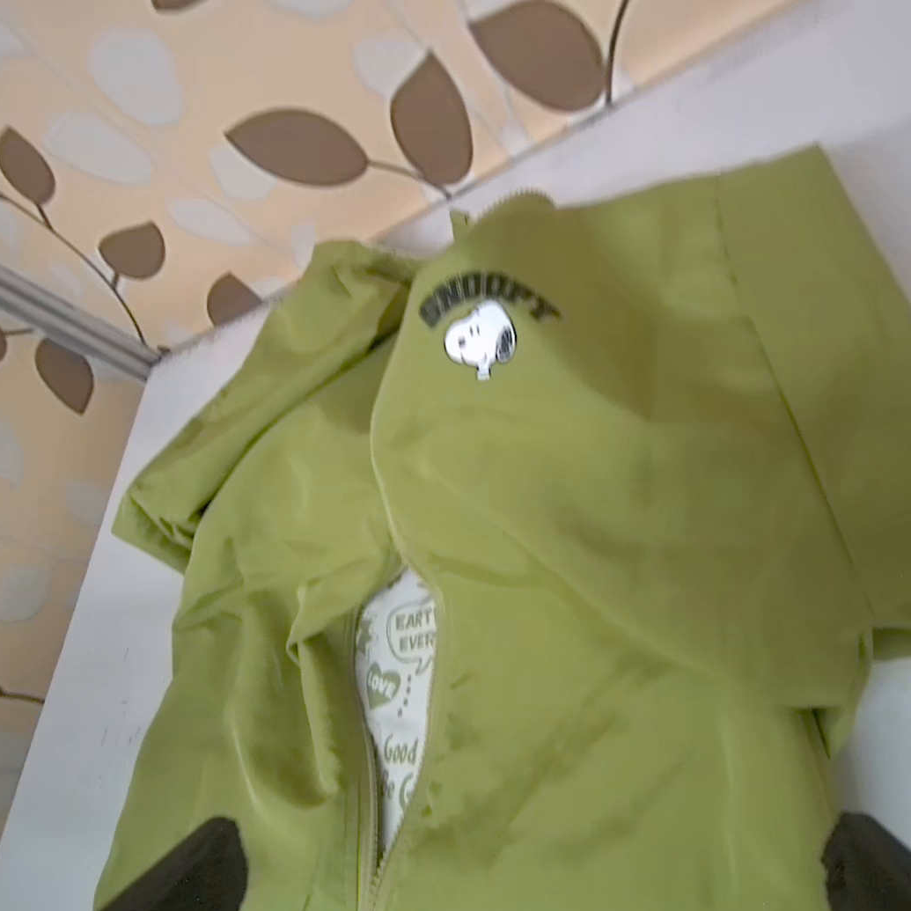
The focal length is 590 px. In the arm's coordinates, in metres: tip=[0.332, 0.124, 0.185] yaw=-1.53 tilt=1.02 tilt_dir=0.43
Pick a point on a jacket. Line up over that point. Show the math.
Jacket: pixel (632, 548)
Going straight down, the gripper lands at: (755, 831)
Offset right in the picture ≈ -0.021 m
Offset up in the picture ≈ 0.092 m
Picture right, in the arm's axes = (cos(yaw), sin(yaw)) = (cos(-1.53), sin(-1.53)) = (0.041, -0.999)
Picture up, in the arm's axes = (-sin(yaw), cos(yaw)) = (0.999, 0.041)
Move = offset right × picture right + offset up × picture up = -0.021 × (0.041, -0.999) + 0.092 × (0.999, 0.041) = (0.091, 0.025) m
Target = tip + move = (0.332, 0.124) + (0.091, 0.025) = (0.423, 0.149) m
Length of the move = √(0.091² + 0.025²) = 0.094 m
Lined up before moving (within 0.02 m)? 0.094 ≥ 0.02, so no
